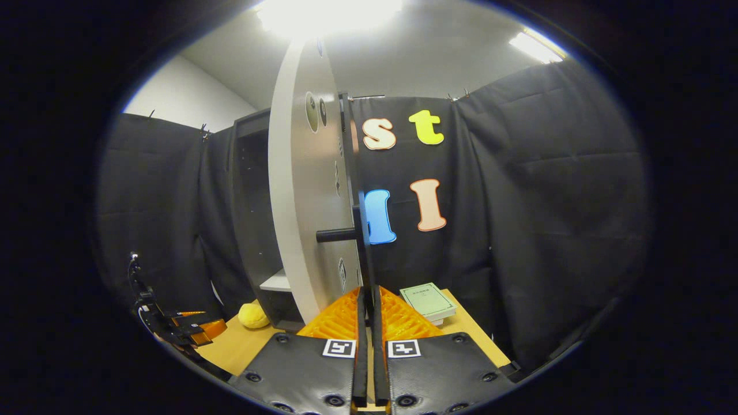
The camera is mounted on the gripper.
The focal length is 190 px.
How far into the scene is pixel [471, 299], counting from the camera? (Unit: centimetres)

76.1 centimetres

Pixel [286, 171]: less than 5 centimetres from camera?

no

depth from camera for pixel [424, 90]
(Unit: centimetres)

101.0 centimetres

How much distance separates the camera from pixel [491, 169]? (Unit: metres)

0.717 metres

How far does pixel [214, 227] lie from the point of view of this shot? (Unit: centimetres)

69.0 centimetres

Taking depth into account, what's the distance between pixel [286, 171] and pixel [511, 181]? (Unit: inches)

36.4 inches

